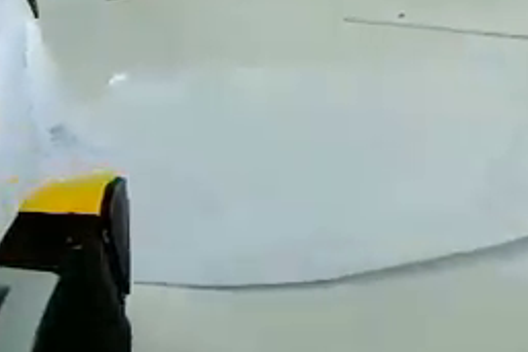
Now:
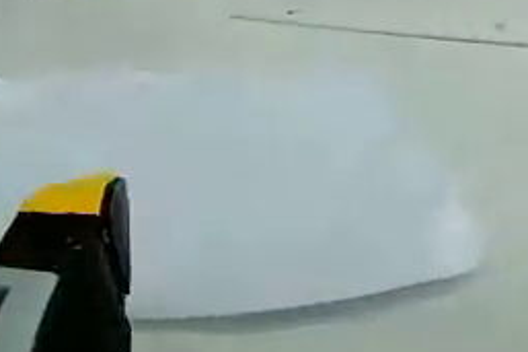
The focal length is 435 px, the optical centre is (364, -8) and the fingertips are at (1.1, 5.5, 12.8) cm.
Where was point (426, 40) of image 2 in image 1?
[503, 42]
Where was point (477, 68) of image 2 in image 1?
out of view
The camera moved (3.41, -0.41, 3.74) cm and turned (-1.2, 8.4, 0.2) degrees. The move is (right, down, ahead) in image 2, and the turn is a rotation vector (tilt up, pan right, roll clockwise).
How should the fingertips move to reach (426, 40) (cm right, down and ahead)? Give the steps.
In image 1: (503, 42)
Lens distortion: too large to triangulate
Depth ~ 34.6 cm
Right of the camera = (x - centre x) * depth / focal length = (426 - 364) * 34.6 / 435 = 4.9 cm
Down from the camera = (y - centre y) * depth / focal length = (40 - (-8)) * 34.6 / 435 = 3.8 cm
Offset = (right, down, depth) - fingertips = (4.9, 3.8, 34.6) - (1.1, 5.5, 12.8) = (3.8, -1.7, 21.8) cm
Is that point where the fingertips would close? no
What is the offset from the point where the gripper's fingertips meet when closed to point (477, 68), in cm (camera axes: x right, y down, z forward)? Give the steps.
In image 1: out of view, so can't triangulate
Depth ~ 28.7 cm
Right of the camera ~ 7.8 cm
Down from the camera ~ 5.2 cm
Offset = (right, down, depth) - fingertips = (7.8, 5.2, 28.7) - (1.1, 5.5, 12.8) = (6.7, -0.3, 15.9) cm
Is that point where the fingertips would close? no
